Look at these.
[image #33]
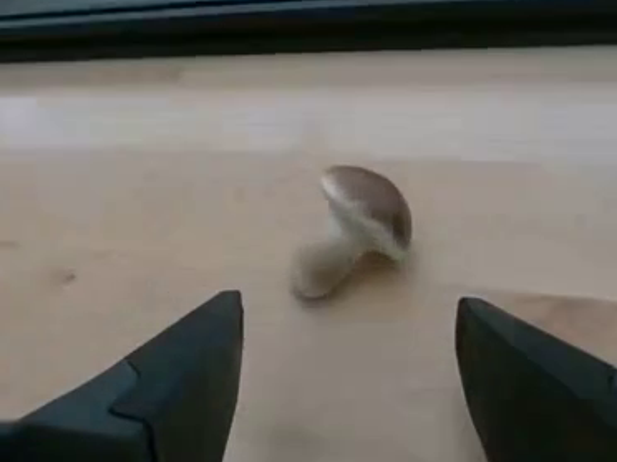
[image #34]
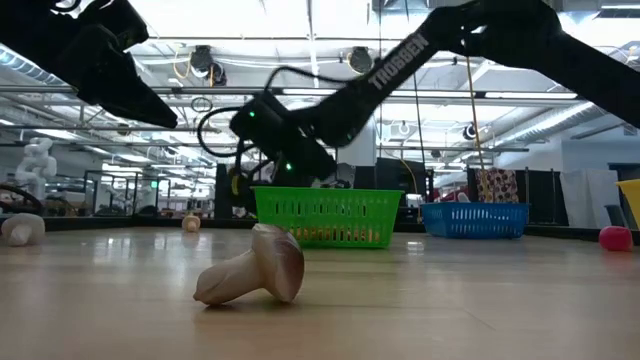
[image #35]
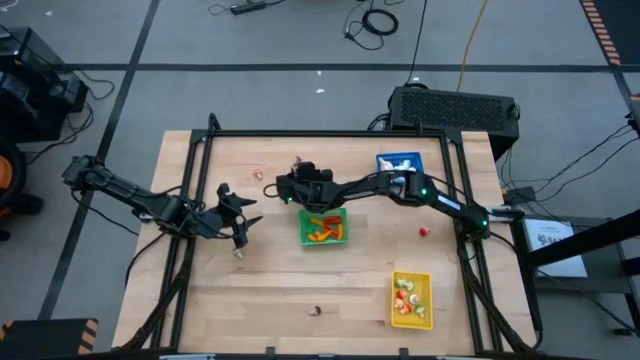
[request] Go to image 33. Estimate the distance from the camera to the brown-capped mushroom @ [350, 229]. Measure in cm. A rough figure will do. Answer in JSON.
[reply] {"answer_cm": 14}
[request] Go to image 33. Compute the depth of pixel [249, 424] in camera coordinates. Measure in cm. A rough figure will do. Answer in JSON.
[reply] {"answer_cm": 13}
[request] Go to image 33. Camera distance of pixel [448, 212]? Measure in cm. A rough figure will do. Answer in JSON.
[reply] {"answer_cm": 16}
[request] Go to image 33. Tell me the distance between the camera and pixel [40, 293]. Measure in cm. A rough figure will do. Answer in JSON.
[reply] {"answer_cm": 17}
